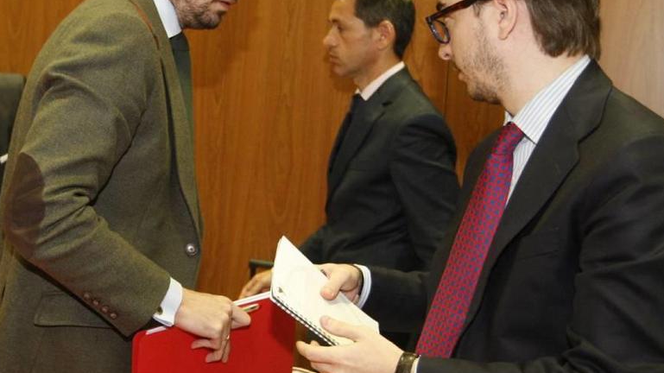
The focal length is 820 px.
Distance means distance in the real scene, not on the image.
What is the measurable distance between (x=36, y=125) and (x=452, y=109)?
2.42m

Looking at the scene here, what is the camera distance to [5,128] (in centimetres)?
292

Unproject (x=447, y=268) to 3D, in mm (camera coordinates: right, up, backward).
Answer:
(222, -157, -1584)

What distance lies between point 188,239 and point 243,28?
2.49 meters

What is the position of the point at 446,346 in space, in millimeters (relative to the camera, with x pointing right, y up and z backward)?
(208, -291, -1499)

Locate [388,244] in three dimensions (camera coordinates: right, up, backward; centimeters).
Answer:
(20, -21, -292)

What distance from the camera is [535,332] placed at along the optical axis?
4.51 feet

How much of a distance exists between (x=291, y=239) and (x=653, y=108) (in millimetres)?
1816

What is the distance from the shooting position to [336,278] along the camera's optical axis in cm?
173

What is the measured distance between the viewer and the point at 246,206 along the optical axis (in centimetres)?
418

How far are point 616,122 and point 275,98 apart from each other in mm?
2821

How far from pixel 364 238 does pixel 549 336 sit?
1.58 m

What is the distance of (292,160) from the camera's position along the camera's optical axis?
4072mm

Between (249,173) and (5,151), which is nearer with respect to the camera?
(5,151)

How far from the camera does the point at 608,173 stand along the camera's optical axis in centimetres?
129

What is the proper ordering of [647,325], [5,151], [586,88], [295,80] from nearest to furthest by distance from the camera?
[647,325] → [586,88] → [5,151] → [295,80]

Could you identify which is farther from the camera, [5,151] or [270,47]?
[270,47]

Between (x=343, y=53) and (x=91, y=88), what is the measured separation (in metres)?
1.88

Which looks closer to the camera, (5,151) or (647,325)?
(647,325)

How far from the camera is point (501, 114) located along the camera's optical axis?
3.57 metres

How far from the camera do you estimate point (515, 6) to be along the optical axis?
154 cm

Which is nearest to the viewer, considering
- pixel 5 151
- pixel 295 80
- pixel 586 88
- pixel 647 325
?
pixel 647 325

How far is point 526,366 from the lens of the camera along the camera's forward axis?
1330mm
